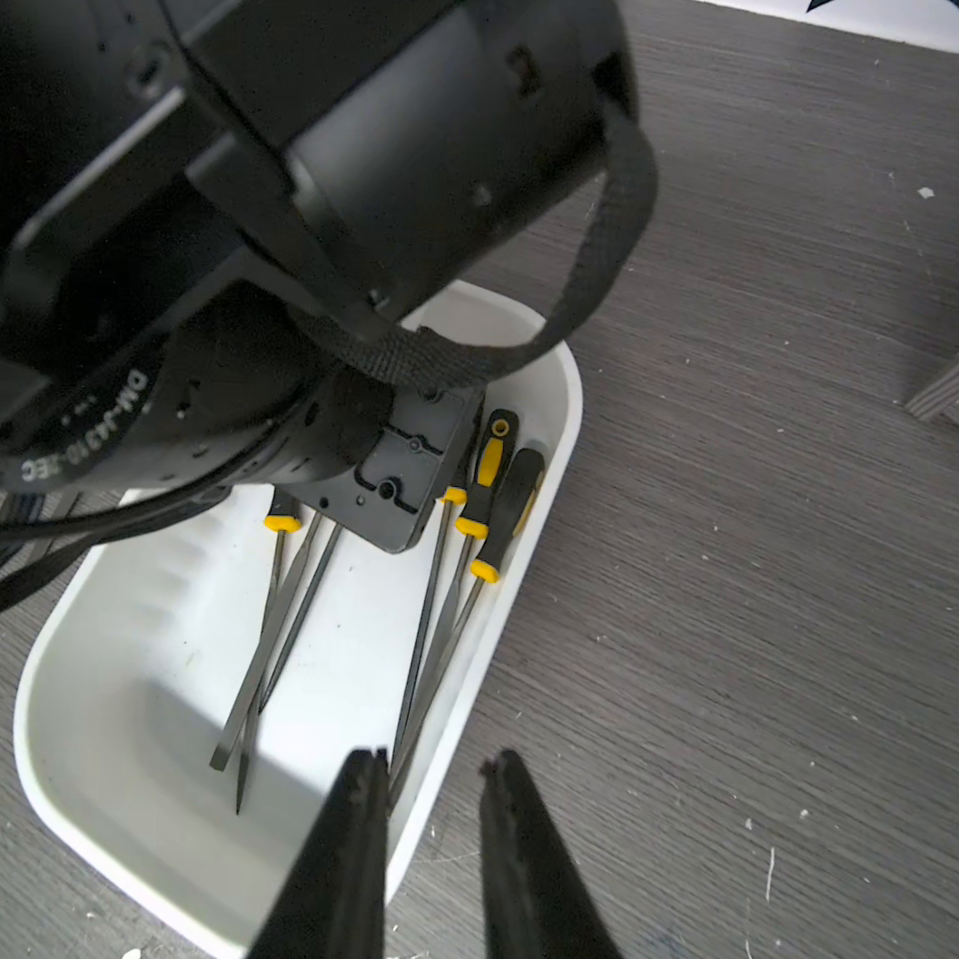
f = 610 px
the black-and-yellow-handled steel file at pixel column 503, row 422 fingertip range:
20.8 centimetres.
fingertips to the white storage box at pixel column 140, row 657:
23.5 centimetres.
